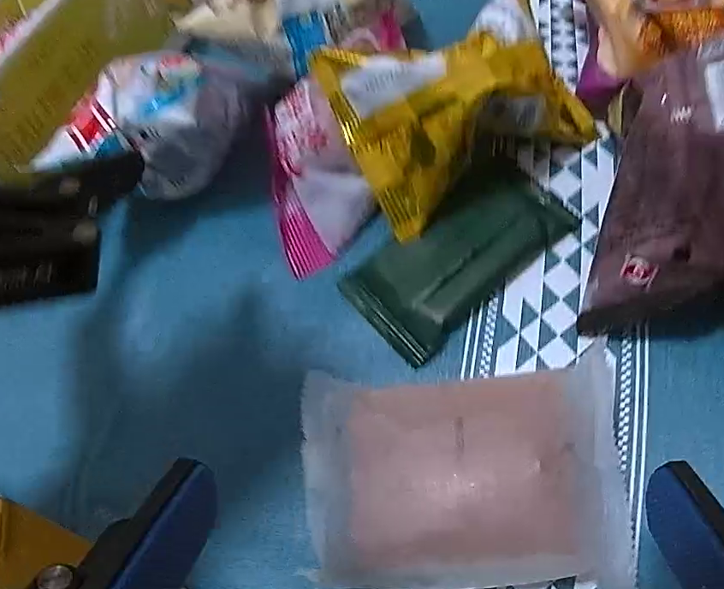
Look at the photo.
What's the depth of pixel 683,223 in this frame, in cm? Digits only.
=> 16.4
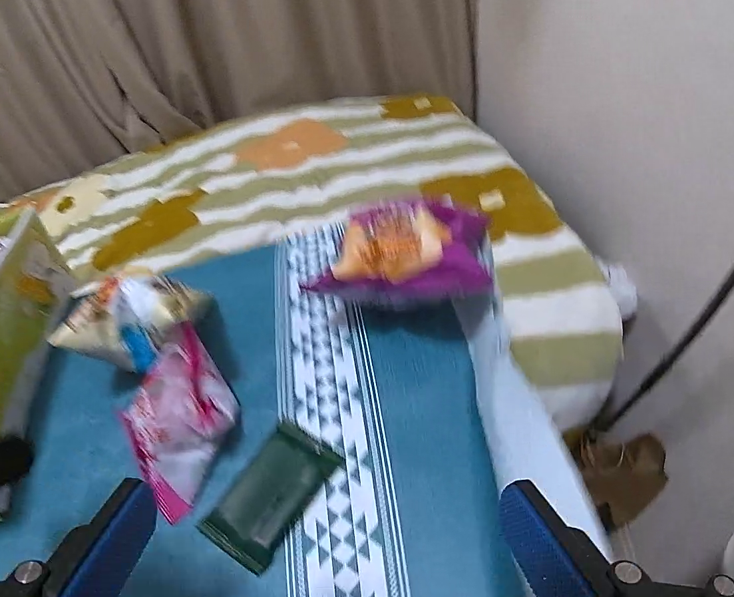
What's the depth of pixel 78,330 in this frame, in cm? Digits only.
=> 25.1
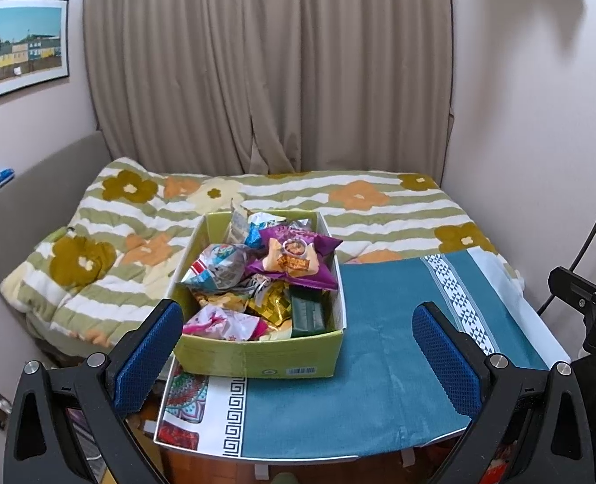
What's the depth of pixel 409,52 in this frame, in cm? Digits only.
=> 122.0
